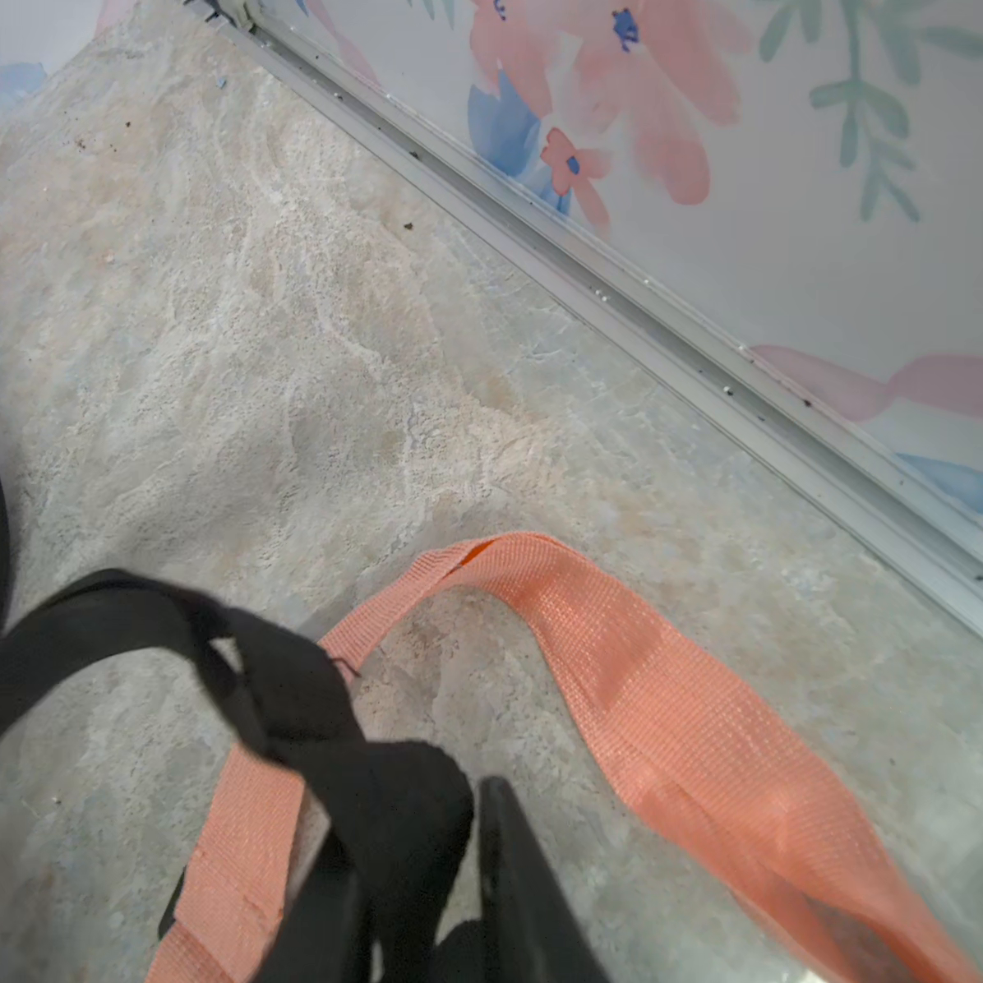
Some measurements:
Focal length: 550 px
Measured along the approach axis, the fingertips are short of the peach strap at (665,685) by 0.07 m.
The arm's lateral step to align the jaws with the peach strap at (665,685) is 0.07 m to the right.
